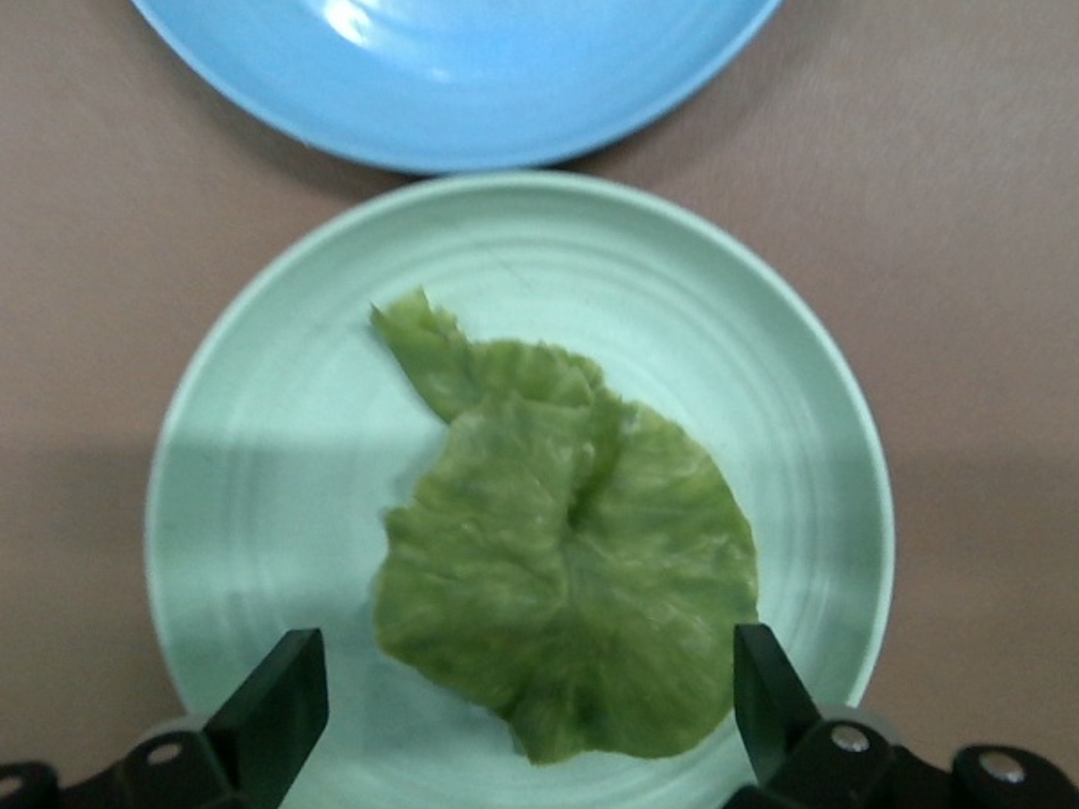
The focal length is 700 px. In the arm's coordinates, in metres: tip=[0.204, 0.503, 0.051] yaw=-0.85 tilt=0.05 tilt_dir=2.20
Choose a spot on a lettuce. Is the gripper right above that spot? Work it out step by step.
Lettuce: pixel (566, 580)
Where the gripper would land: (541, 588)
Gap right in the image ≈ 0.007 m
Gap up in the image ≈ 0.002 m
Image right, in the arm's axes = (cos(yaw), sin(yaw)) = (cos(-0.85), sin(-0.85)) = (0.660, -0.751)
Image up, in the arm's axes = (-sin(yaw), cos(yaw)) = (0.751, 0.660)
Move = gap right × image right + gap up × image up = 0.007 × (0.660, -0.751) + 0.002 × (0.751, 0.660) = (0.006, -0.004) m
Goal = tip + move = (0.204, 0.503) + (0.006, -0.004) = (0.210, 0.499) m
Length of the move = √(0.006² + (-0.004)²) = 0.007 m
Lined up (within 0.02 m)? 0.007 < 0.02, so yes
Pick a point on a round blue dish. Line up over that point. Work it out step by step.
Round blue dish: pixel (416, 61)
Where the gripper would land: (541, 588)
Gap right in the image ≈ -0.033 m
Gap up in the image ≈ 0.146 m
Image right, in the arm's axes = (cos(yaw), sin(yaw)) = (cos(-0.85), sin(-0.85)) = (0.660, -0.751)
Image up, in the arm's axes = (-sin(yaw), cos(yaw)) = (0.751, 0.660)
Move = gap right × image right + gap up × image up = -0.033 × (0.660, -0.751) + 0.146 × (0.751, 0.660) = (0.088, 0.121) m
Goal = tip + move = (0.204, 0.503) + (0.088, 0.121) = (0.292, 0.624) m
Length of the move = √(0.088² + 0.121²) = 0.150 m
Lined up to begin with (within 0.02 m)? 0.150 ≥ 0.02, so no
